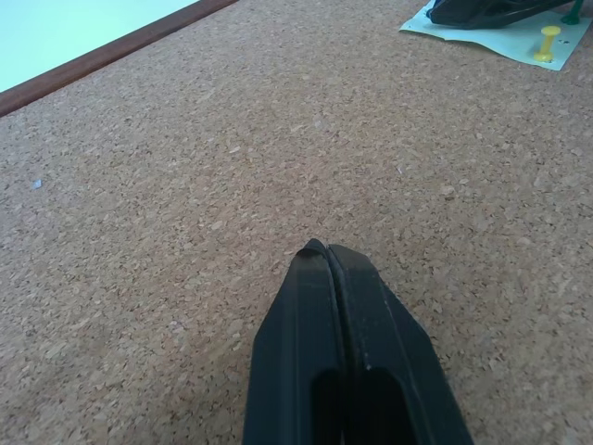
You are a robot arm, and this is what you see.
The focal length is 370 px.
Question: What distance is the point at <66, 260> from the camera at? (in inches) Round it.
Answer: 5 inches

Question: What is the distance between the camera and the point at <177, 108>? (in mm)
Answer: 162 millimeters

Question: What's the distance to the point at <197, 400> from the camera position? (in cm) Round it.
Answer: 9 centimeters

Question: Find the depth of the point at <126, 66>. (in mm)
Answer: 191 millimeters

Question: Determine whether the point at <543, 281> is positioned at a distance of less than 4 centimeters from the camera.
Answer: no

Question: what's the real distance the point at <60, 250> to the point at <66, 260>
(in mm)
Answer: 5 millimeters

